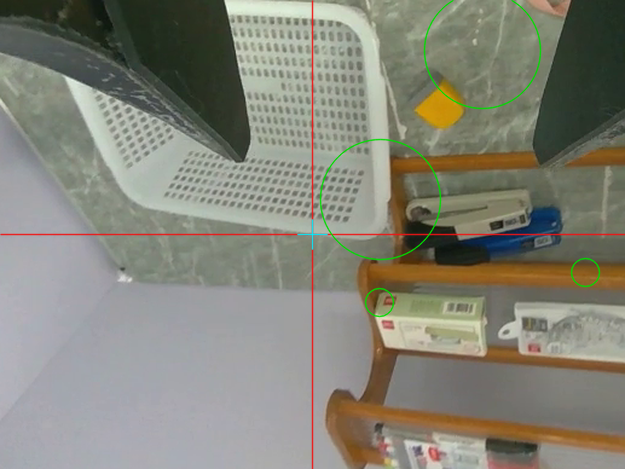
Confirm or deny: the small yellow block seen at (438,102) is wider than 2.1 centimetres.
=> yes
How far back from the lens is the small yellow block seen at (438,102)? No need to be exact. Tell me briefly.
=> 55 centimetres, roughly.
